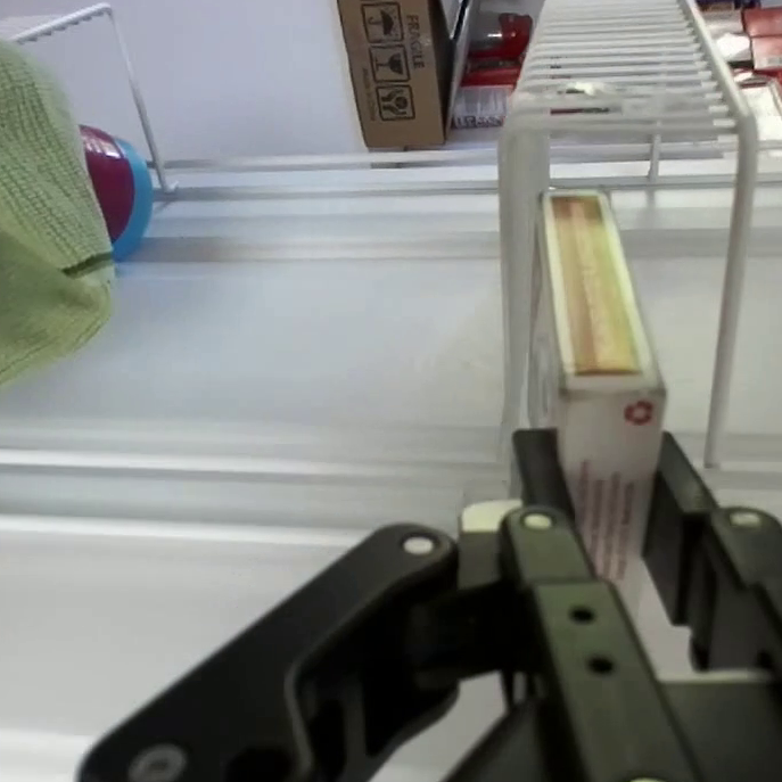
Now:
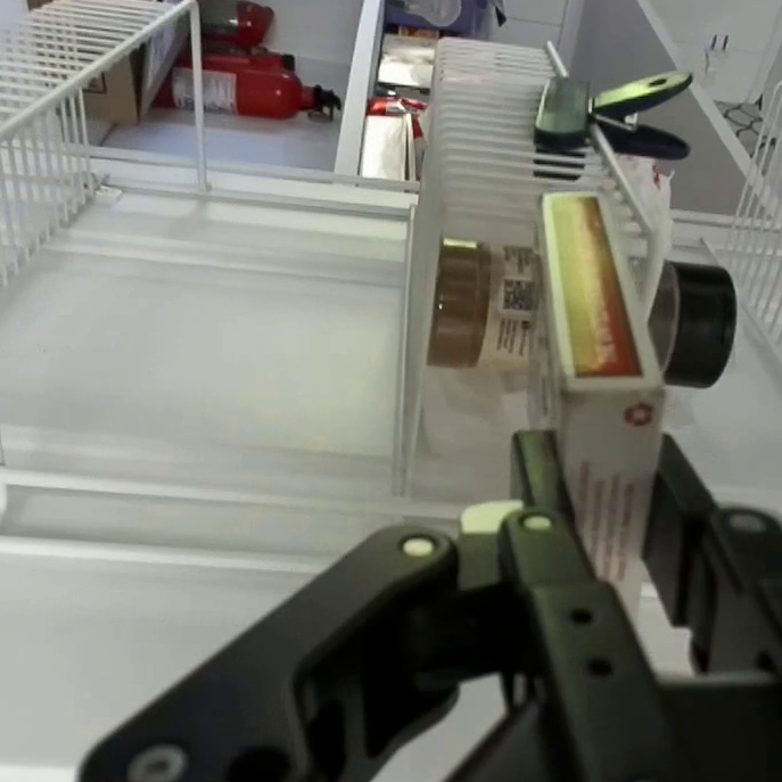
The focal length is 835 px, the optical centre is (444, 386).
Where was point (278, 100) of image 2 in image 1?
hidden
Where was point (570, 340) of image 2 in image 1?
moved
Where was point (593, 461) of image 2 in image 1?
moved
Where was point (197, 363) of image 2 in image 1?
[750, 350]
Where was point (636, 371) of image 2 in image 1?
moved
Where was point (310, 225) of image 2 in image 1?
[772, 199]
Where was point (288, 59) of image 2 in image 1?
hidden
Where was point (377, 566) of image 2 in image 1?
on the gripper
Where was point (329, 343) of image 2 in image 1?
out of view
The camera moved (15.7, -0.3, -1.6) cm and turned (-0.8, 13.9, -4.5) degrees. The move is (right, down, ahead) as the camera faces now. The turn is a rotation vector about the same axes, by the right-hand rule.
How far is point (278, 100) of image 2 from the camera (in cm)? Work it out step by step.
Match in image 1: hidden, so can't triangulate
Estimated depth ≈ 142.2 cm
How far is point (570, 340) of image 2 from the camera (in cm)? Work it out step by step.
Match in image 1: it moved, so can't triangulate
Estimated depth ≈ 15.7 cm
